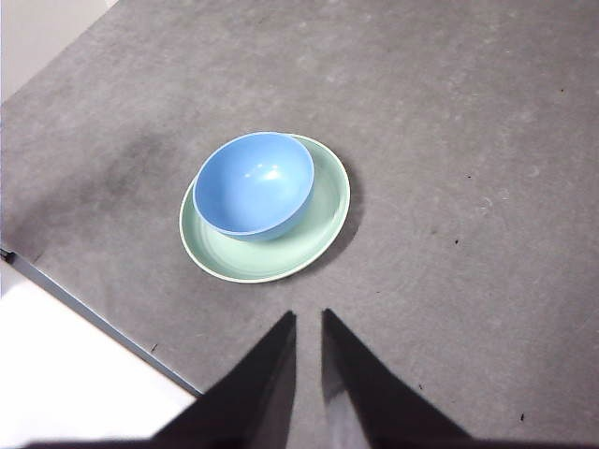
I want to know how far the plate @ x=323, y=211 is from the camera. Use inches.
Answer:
~18.5 inches
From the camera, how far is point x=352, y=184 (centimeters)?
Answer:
~48.8 centimeters
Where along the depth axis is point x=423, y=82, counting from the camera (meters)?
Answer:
~0.545 meters
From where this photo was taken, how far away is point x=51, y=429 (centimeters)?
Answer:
~41.3 centimeters
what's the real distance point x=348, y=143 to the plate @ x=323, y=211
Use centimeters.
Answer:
~10.5 centimeters
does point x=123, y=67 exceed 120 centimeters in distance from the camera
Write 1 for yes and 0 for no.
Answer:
0
